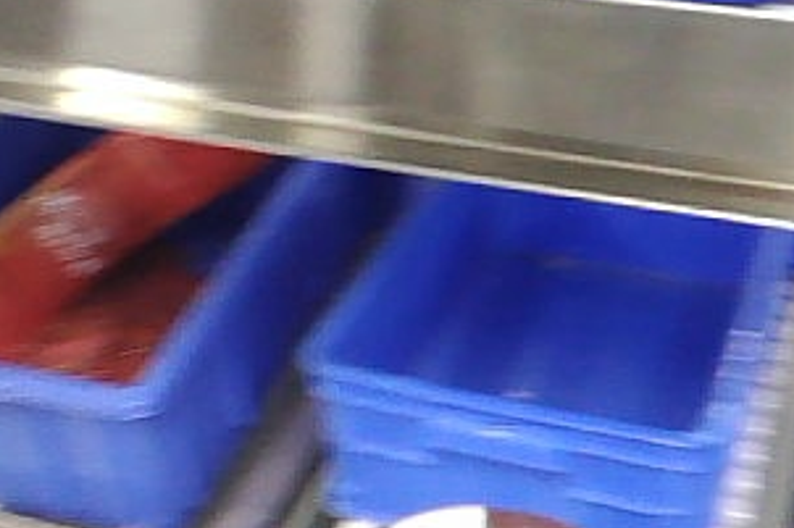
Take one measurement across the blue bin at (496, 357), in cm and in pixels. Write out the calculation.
Physical span ≈ 33.5 cm
Edge pixels: (327, 318), (742, 415)
Apparent span = √((742 - 327)² + (415 - 318)²) = 426 px
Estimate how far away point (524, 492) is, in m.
1.02
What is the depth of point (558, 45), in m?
0.62
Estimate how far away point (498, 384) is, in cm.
126.9
